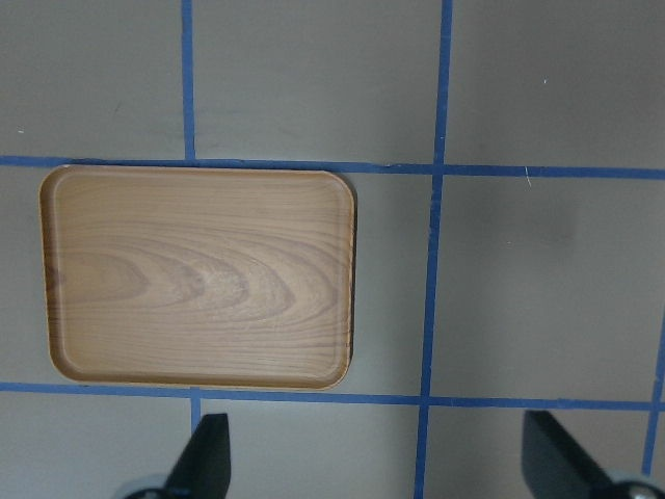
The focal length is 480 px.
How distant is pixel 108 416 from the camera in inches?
20.32

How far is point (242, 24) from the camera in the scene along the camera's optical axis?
17.83 inches

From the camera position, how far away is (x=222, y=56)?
457mm

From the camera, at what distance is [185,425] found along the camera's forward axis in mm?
516

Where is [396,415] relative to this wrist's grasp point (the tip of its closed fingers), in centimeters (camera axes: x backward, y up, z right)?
(-34.9, -11.8, 5.1)

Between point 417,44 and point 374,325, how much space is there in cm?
27.8

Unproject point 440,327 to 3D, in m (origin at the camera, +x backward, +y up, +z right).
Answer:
(-0.494, -0.082, 0.106)

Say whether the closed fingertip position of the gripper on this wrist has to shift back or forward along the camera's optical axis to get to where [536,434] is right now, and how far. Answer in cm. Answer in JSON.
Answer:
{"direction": "back", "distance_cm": 2.3}

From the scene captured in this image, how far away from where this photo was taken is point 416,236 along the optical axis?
0.480 meters

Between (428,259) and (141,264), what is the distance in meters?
0.290

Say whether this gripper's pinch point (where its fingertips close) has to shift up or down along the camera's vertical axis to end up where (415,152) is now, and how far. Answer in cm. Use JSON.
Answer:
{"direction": "up", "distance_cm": 15.2}

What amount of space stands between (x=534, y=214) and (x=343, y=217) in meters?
0.189

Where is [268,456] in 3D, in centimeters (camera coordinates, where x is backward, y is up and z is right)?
(-52.0, -22.5, -7.4)

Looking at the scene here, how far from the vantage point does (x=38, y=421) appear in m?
0.519

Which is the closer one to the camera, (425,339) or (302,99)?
(302,99)

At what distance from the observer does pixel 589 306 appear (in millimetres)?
487

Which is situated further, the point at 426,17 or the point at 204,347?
the point at 204,347

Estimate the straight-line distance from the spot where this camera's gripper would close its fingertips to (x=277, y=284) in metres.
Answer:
0.336

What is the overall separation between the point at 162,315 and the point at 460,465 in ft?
1.163

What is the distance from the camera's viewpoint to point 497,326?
49.3 centimetres

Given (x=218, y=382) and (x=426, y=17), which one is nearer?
(x=426, y=17)

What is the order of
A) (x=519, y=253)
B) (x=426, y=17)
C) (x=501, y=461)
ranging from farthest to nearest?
(x=501, y=461), (x=519, y=253), (x=426, y=17)

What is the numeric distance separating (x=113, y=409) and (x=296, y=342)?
212 millimetres

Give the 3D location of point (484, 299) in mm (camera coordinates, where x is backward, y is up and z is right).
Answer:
(-489, -52, 150)

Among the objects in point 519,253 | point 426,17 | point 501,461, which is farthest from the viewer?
point 501,461

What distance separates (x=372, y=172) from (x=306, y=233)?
0.089 meters

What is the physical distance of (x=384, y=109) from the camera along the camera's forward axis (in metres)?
0.462
